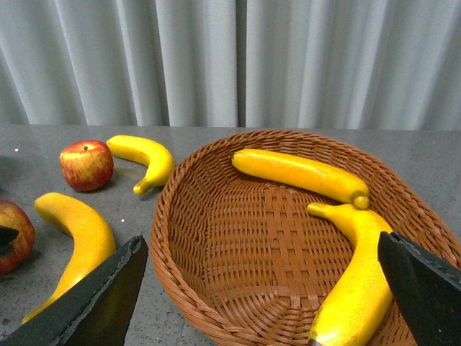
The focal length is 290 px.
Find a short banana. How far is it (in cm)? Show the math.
Pixel: (314, 176)
Opposite edges: (235, 152), (368, 193)
Span in the image = √((368 − 235)² + (193 − 152)²) = 139 px
Real span ≈ 17.9 cm
Depth = focal length × real span ÷ span in the image = 290 × 17.9 ÷ 139 = 37.3 cm
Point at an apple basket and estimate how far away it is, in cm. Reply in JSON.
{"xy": [248, 266], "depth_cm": 28.4}
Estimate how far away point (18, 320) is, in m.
0.247
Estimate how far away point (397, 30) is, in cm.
55.6
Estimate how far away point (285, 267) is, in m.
0.282
